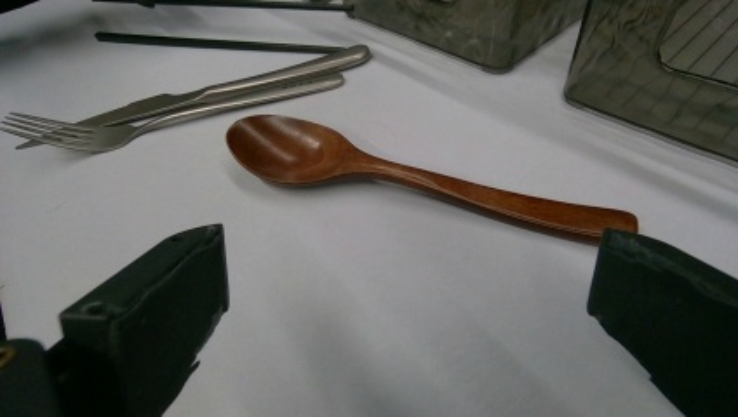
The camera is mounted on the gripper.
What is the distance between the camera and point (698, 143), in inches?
6.2 in, roughly.
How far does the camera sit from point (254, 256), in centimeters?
Depth: 15.8 cm.
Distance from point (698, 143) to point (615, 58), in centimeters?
The distance is about 5.0 cm.
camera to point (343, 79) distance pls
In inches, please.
It's roughly 9.0 in from the lens.
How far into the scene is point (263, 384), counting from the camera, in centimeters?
The depth is 12.4 cm.
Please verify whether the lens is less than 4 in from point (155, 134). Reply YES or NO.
NO.
